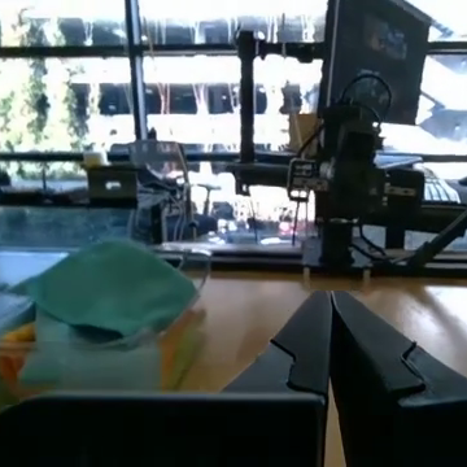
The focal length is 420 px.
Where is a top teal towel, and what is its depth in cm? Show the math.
Location: (112, 289)
Edges: (46, 272), (192, 302)
Span in the image = sqrt((192 - 46)**2 + (302 - 272)**2) = 149 px
Physical span ~ 15.5 cm
Distance from the camera = focal length * physical span / span in the image = 420 * 15.5 / 149 = 43.7 cm
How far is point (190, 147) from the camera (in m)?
2.75
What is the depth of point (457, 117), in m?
2.81
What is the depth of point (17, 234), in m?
3.01
